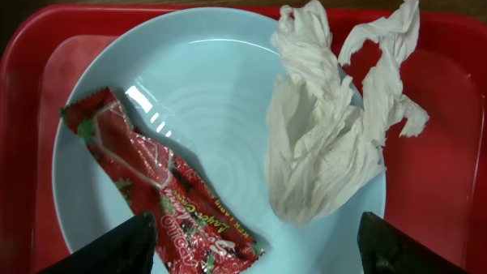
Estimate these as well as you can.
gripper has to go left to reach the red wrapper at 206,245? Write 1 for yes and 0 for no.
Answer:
1
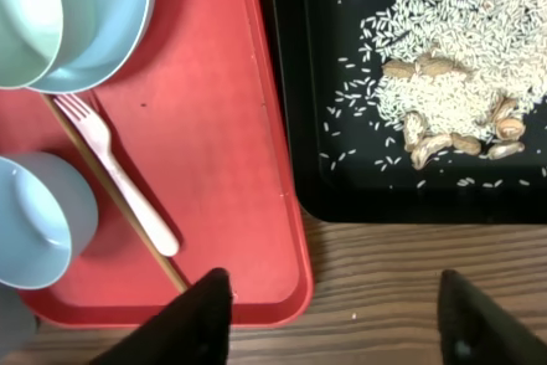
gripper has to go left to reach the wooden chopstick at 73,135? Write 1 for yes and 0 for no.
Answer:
1
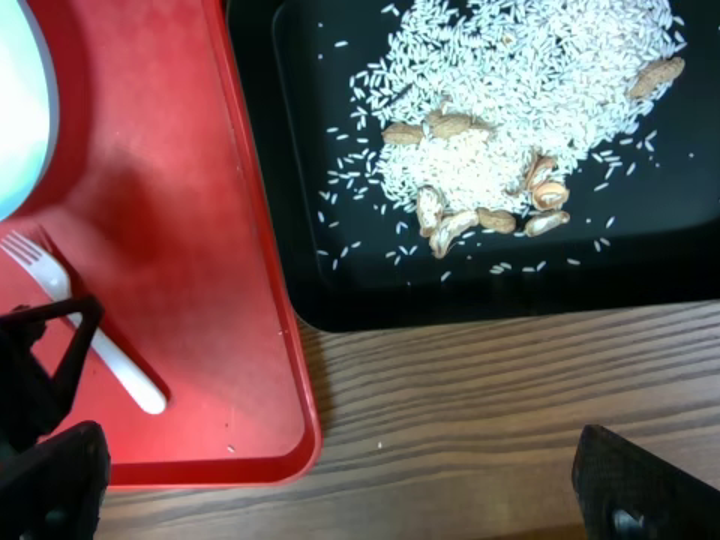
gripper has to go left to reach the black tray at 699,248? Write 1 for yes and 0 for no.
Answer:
0
